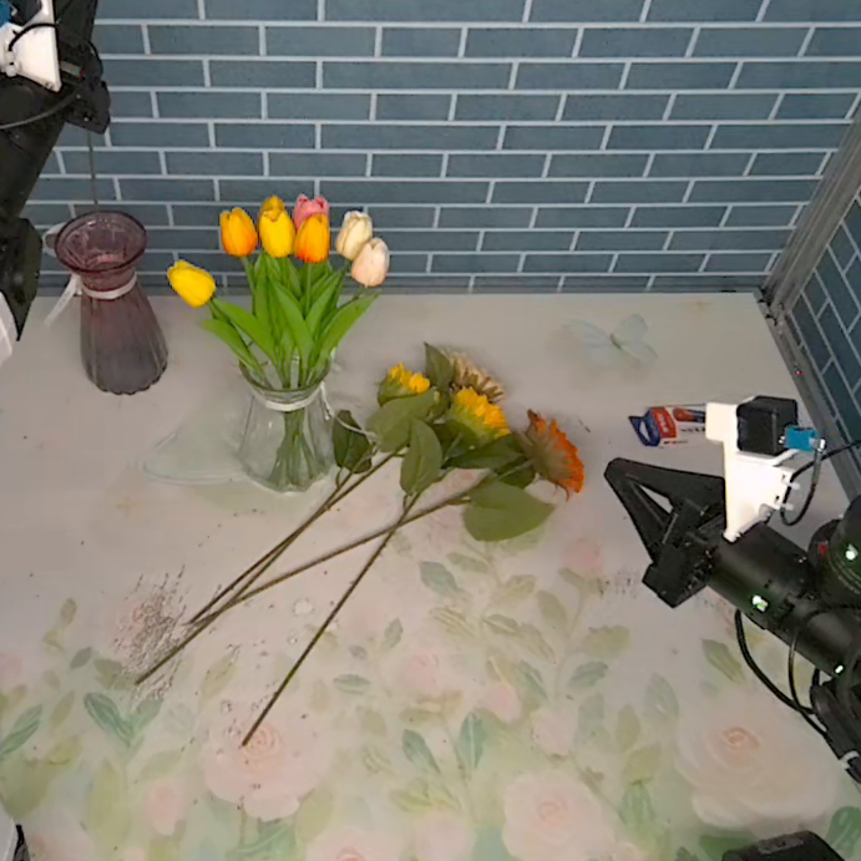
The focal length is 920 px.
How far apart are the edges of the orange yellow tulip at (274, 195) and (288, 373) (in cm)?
18.2
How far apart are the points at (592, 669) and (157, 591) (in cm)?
44.8
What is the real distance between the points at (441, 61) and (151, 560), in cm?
62.6
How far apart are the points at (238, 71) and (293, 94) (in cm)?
6.6
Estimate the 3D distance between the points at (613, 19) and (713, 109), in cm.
18.5
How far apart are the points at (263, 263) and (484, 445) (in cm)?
34.3
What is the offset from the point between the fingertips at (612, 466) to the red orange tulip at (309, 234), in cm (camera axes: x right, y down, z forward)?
-22.7, -19.7, 15.6
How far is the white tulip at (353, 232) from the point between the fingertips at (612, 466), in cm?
32.9
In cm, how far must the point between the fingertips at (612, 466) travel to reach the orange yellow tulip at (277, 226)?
37.3
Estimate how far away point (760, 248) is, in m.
1.225
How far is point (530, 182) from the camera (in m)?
1.133
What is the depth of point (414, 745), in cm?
86.3
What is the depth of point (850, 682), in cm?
52.9
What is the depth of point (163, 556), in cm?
98.8
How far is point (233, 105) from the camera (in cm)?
104.5
